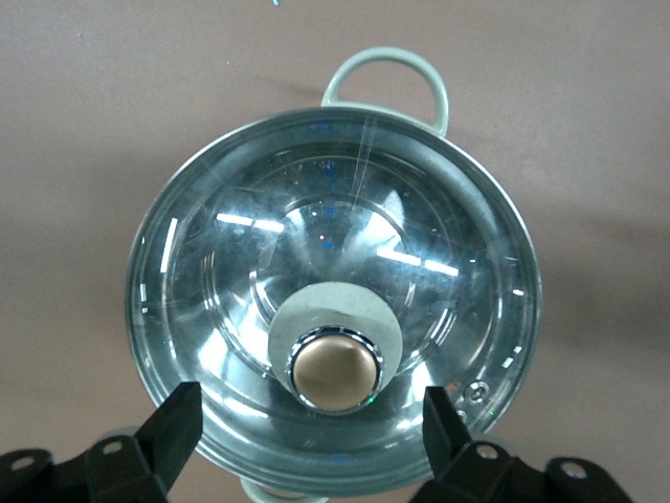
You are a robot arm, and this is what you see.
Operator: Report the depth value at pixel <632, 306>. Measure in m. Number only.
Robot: 0.378
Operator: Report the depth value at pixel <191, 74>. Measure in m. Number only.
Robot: 0.329
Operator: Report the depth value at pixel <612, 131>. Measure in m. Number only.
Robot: 0.343
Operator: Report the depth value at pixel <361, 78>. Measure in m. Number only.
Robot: 0.331
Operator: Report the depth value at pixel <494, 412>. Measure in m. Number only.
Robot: 0.249
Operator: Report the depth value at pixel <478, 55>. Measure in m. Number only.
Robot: 0.328
